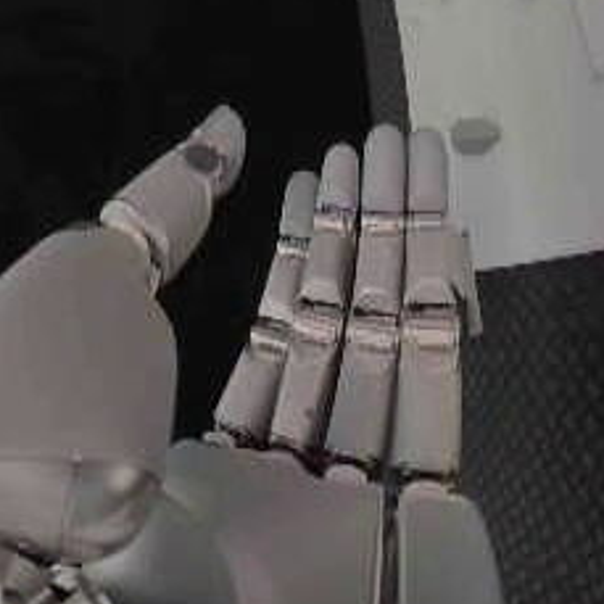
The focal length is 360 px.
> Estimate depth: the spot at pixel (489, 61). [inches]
7.0 in
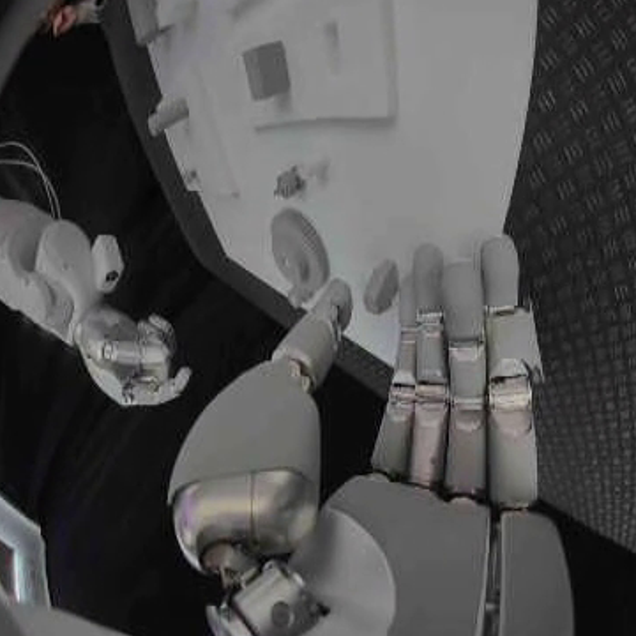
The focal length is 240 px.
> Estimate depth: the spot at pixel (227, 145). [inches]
7.5 in
